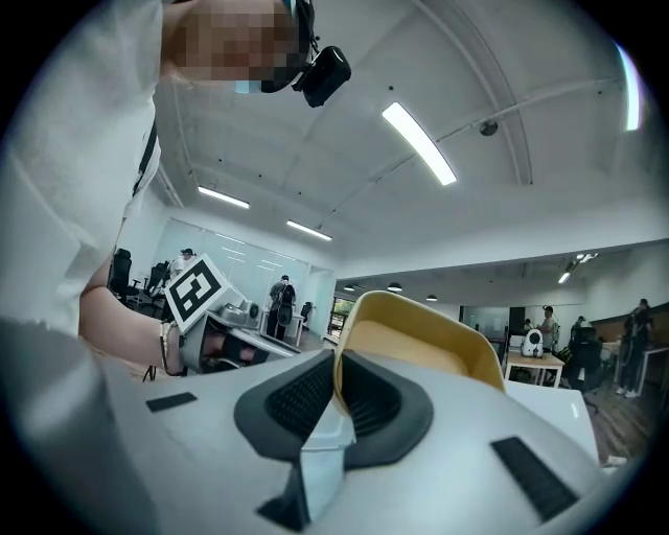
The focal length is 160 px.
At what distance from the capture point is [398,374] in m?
0.069

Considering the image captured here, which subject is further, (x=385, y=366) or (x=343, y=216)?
(x=343, y=216)

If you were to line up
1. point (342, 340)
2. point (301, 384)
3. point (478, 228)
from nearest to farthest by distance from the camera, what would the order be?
1. point (301, 384)
2. point (342, 340)
3. point (478, 228)

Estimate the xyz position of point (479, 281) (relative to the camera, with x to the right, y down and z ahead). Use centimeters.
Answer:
(350.4, 30.4, 311.7)

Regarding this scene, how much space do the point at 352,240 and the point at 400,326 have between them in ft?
17.161

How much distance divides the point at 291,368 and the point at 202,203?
533.9 cm

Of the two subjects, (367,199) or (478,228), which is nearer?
(478,228)

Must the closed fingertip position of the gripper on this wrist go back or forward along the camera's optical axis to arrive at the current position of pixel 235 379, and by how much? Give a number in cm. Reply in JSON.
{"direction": "back", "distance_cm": 5.1}

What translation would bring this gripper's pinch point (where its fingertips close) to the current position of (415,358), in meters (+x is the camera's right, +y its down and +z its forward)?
(0.086, 0.039, 0.032)

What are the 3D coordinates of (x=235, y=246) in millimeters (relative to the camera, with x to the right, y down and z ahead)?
(-2787, -635, 3816)

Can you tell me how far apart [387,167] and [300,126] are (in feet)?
5.664

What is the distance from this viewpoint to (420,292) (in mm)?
4421

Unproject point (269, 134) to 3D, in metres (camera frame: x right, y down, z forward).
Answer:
(-1.258, -2.473, 2.208)

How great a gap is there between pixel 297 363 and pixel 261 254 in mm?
4640

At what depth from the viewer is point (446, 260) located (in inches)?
101.40

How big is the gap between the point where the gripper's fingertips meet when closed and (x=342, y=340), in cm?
1.1

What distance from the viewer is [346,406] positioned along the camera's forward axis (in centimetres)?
9.1

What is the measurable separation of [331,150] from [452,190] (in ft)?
7.900

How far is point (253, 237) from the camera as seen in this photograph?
13.471 ft

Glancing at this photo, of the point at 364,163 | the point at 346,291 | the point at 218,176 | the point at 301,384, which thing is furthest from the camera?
the point at 346,291

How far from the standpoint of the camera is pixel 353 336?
13.9cm

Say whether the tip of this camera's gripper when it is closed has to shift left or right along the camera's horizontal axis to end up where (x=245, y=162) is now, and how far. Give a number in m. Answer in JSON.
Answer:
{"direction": "left", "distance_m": 2.076}

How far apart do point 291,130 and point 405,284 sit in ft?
16.265

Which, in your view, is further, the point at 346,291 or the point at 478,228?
the point at 346,291

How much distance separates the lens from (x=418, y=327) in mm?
146

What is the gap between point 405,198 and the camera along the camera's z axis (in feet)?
10.193

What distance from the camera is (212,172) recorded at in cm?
300.6
